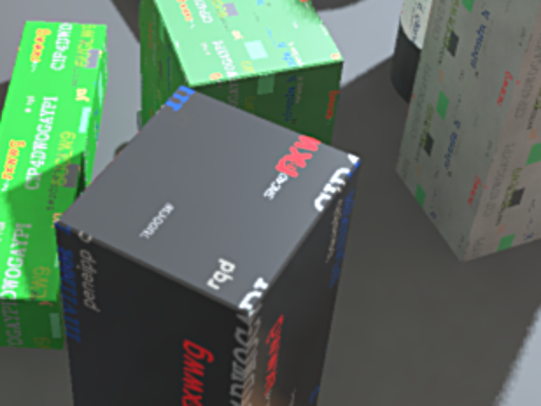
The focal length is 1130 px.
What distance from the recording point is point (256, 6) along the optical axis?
484 mm

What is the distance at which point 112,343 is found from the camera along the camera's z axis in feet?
1.11

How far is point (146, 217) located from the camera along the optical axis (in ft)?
1.03

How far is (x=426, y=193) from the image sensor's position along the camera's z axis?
1.912ft

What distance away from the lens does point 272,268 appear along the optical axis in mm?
304

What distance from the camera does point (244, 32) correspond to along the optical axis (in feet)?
1.55

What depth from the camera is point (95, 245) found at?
1.009 ft

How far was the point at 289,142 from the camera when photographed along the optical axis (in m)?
0.34

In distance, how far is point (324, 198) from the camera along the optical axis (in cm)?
32.3
